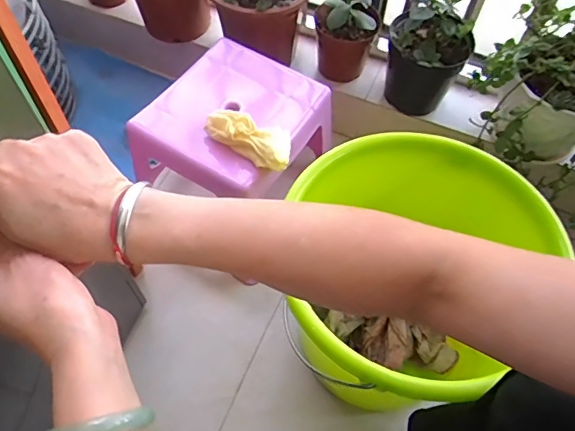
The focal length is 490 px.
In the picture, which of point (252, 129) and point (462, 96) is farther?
point (462, 96)

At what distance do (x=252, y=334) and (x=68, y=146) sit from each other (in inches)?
20.67

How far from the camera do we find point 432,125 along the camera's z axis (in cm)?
91.0

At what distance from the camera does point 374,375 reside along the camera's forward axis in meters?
0.454

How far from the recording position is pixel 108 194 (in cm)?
32.9

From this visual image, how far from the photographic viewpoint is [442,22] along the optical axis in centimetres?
77.9

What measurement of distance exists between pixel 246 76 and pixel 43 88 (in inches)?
15.29

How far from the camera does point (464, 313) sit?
0.312 meters

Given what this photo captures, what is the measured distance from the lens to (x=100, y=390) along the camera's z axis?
0.288 m

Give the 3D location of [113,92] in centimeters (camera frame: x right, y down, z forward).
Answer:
(-35.8, -25.1, 102.7)

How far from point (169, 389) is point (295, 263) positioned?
48.8 centimetres

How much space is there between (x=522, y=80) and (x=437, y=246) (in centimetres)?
54.1

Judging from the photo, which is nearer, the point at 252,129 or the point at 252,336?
the point at 252,129

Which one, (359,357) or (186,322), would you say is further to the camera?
(186,322)

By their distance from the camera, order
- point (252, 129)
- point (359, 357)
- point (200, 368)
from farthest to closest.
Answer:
point (200, 368) → point (252, 129) → point (359, 357)

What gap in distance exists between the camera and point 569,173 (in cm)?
76.0

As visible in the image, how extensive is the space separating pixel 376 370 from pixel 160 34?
0.792 m

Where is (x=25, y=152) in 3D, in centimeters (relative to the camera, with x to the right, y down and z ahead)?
(-16.4, -3.9, 31.2)

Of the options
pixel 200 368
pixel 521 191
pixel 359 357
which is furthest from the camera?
pixel 200 368

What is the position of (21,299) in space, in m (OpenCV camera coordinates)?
(-0.165, 0.052, 0.303)

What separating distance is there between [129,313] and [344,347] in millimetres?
414

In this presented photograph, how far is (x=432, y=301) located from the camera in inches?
12.75

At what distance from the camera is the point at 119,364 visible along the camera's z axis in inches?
12.20
